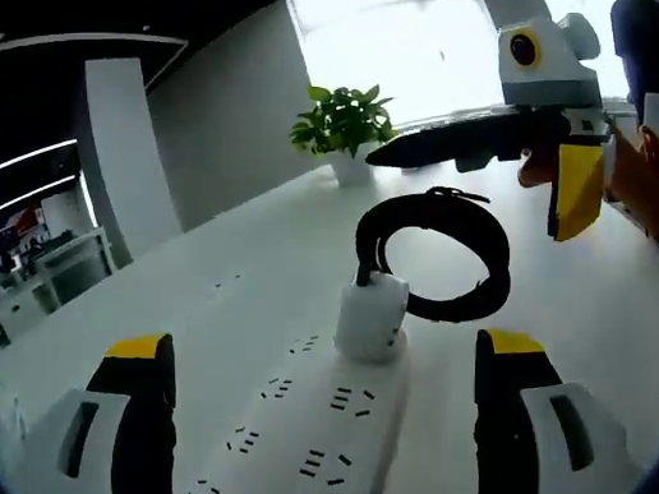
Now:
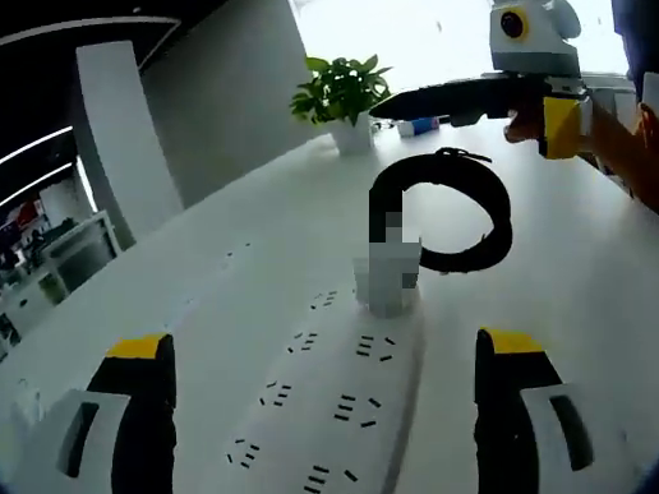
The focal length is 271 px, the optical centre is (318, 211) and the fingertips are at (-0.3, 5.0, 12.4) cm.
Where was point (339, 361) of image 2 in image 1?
[312, 413]
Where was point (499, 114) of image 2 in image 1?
[512, 155]
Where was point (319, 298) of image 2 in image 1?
[299, 342]
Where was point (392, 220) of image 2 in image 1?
[377, 264]
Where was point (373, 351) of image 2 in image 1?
[349, 405]
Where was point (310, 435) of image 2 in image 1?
[274, 486]
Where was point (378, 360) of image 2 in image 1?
[354, 415]
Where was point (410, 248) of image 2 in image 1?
[396, 295]
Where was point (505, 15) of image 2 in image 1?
[514, 39]
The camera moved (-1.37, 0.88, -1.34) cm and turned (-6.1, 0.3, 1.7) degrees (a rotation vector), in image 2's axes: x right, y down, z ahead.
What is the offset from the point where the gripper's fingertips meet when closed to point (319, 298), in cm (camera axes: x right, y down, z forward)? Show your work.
In image 1: (299, 342)
Lens distortion: too large to triangulate
Depth by eye ≈ 22.2 cm
Right of the camera ≈ 0.1 cm
Down from the camera ≈ 7.4 cm
From the fingertips = (right, down, depth) - fingertips = (0.1, 7.4, 22.2) - (-0.3, 5.0, 12.4) = (0.4, 2.4, 9.8) cm
Between the fingers? no
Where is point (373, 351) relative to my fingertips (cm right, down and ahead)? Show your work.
In image 1: (349, 405)
Lens distortion: significant, but it mostly cancels in the depth
Without the rotation = (349, 405) rotated by (6.1, -0.3, -1.7) degrees = (351, 363)
Shift in x = 351 - 373 = -22 px
Pixels from centre = 351 - 318 = 33 px
Depth = (focal length * move right - pixels from centre * move ahead) / shift = (271 * (-1.37) - 33 * (-1.34)) / (-22) = (-371.27 - (-44.22)) / (-22) = -327.05 / (-22) = 14.9 cm
Right of the camera ≈ 3.4 cm
Down from the camera ≈ 8.7 cm
From the fingertips = (right, down, depth) - fingertips = (3.4, 8.7, 14.9) - (-0.3, 5.0, 12.4) = (3.7, 3.7, 2.5) cm
Between the fingers? no
